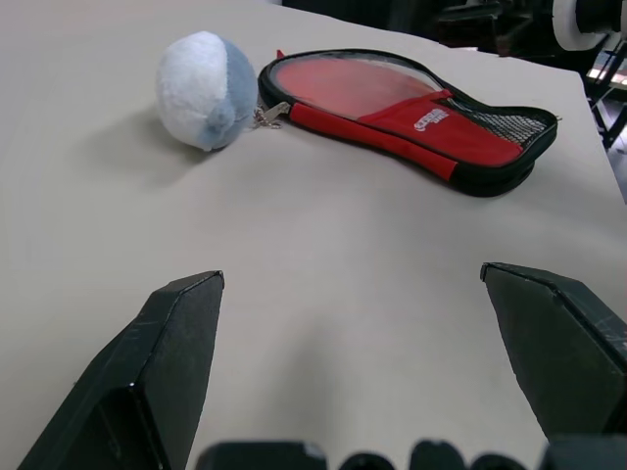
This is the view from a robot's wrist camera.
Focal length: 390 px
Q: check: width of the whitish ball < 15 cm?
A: yes
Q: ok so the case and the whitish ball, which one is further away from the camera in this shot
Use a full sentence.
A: Of the case and the whitish ball, the more distant from the viewpoint is the case.
